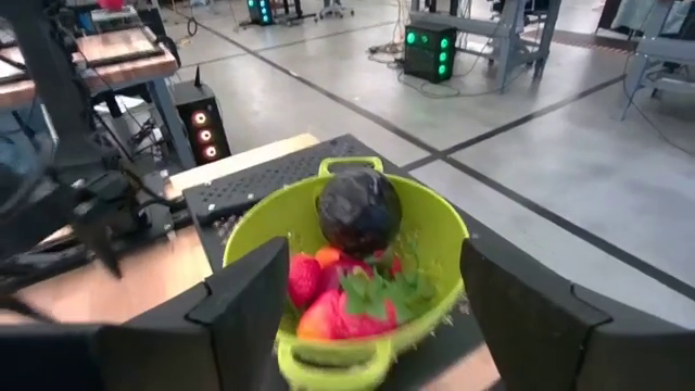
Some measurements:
As the crow flies, the round dark fruit at (x=358, y=212) to the spot at pixel (x=411, y=35) is 358.3 cm.
The Euclidean distance from the spot at pixel (x=592, y=167) to the spot at pixel (x=641, y=197) measures 32.0 cm.
The estimated depth of the round dark fruit at (x=358, y=212) from the camera is 23.2 cm.
